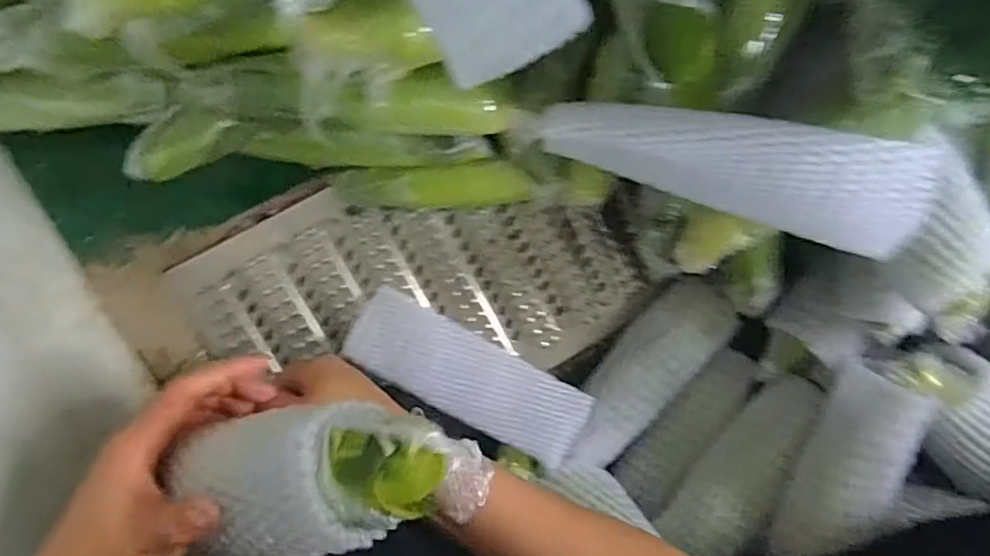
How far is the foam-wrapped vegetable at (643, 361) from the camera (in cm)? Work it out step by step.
Edges: (721, 293), (566, 457)
True size ~ 20.7 cm
Size in the image = sqrt((721 - 566)**2 + (457 - 293)**2) = 226 px
Focal length ~ 580 px
Distance from the camera = focal length * true size / size in the image = 580 * 20.7 / 226 = 53.1 cm
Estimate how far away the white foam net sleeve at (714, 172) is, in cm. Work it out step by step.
Edges: (532, 128), (936, 195)
True size ~ 23.2 cm
Size in the image = sqrt((936 - 532)**2 + (195 - 128)**2) = 410 px
Distance from the camera = focal length * true size / size in the image = 580 * 23.2 / 410 = 32.8 cm
